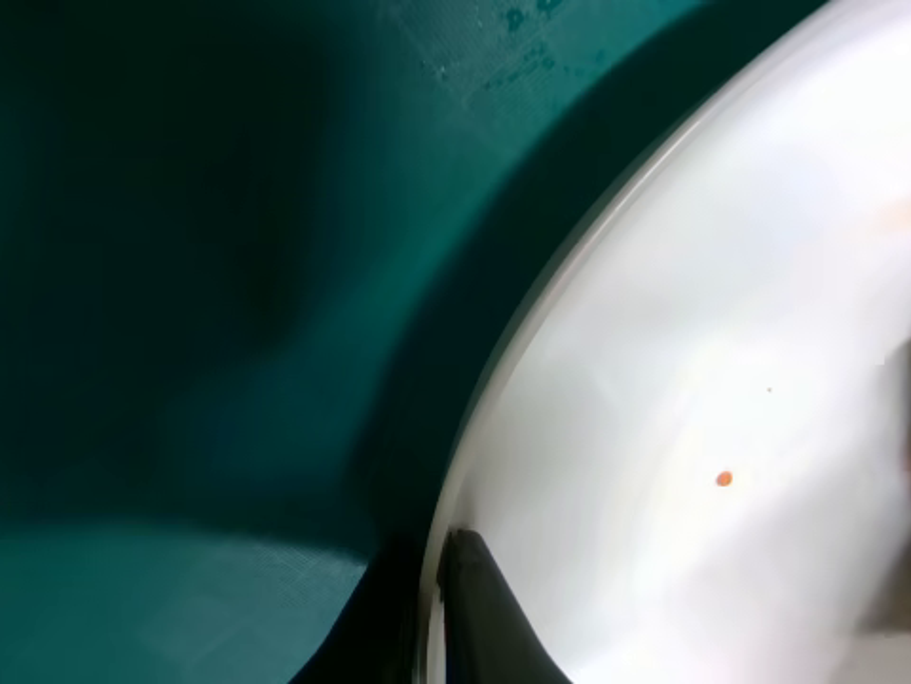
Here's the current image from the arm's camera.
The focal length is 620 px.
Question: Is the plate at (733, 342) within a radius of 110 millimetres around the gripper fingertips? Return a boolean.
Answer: True

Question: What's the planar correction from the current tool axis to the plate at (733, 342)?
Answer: 46 millimetres right and 32 millimetres up

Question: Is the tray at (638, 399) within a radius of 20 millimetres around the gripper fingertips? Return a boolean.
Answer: False

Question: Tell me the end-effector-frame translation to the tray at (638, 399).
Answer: 32 millimetres right, 24 millimetres up and 8 millimetres forward

